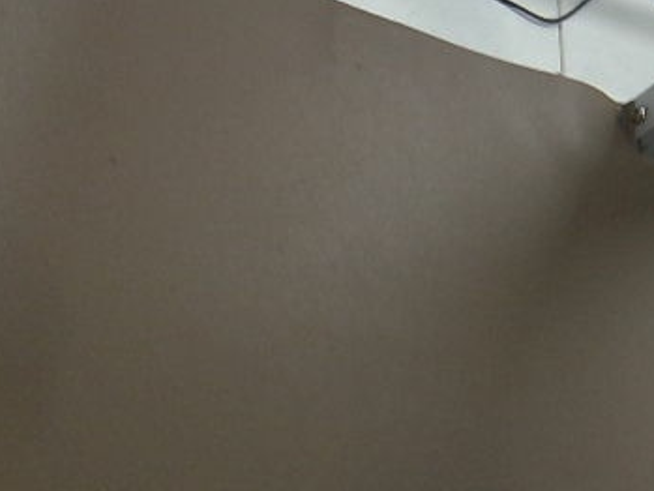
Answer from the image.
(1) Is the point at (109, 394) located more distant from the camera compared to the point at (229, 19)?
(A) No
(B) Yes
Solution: A
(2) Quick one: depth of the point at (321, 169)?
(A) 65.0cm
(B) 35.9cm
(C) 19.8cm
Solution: B
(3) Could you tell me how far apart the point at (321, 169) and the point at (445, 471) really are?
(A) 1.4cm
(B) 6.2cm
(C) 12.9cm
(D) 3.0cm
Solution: C
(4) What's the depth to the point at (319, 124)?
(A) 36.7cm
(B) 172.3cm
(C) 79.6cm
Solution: A
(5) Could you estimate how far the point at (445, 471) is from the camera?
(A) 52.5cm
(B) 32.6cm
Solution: B
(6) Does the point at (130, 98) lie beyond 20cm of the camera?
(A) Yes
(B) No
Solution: A
